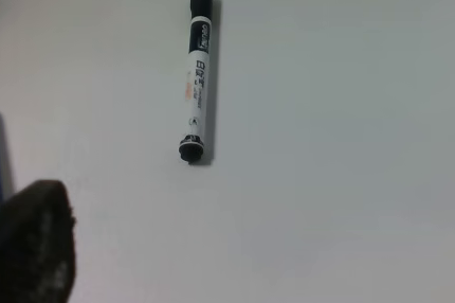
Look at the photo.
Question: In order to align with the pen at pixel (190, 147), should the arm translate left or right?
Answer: left

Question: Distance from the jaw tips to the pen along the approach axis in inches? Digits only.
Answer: 10

